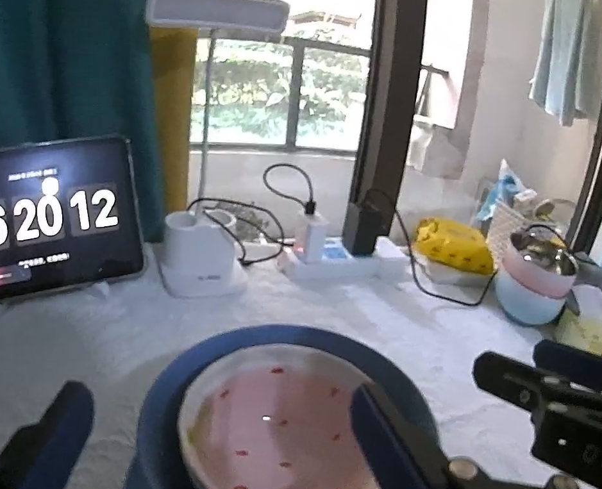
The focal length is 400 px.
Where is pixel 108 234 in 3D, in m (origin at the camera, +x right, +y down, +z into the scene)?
(-0.225, -0.015, 0.425)

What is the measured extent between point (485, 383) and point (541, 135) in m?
2.76

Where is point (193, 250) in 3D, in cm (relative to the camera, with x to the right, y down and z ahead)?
(-13.0, 0.7, 46.8)

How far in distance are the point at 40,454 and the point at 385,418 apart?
8.7cm

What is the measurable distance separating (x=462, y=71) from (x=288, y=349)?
2.37 meters

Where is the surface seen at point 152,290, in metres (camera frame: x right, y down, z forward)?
(-0.175, 0.054, 0.441)

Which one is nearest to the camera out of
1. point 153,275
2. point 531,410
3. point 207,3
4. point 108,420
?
point 531,410

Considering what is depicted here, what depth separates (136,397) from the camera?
0.987ft

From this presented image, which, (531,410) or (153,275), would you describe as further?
(153,275)

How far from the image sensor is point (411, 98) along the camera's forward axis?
2.095 ft

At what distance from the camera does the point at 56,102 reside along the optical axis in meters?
0.39

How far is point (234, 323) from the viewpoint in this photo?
422 millimetres

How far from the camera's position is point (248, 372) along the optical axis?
236 millimetres

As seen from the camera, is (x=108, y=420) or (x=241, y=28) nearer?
(x=108, y=420)

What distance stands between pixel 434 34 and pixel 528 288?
226.8 cm

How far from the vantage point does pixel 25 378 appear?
0.28m

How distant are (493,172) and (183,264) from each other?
2559 mm

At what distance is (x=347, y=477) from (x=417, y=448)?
146 mm

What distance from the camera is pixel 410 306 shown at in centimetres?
51.3

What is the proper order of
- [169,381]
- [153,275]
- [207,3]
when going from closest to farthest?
[169,381]
[207,3]
[153,275]

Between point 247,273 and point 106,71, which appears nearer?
point 106,71

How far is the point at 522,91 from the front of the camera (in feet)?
7.32

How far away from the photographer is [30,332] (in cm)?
33.0
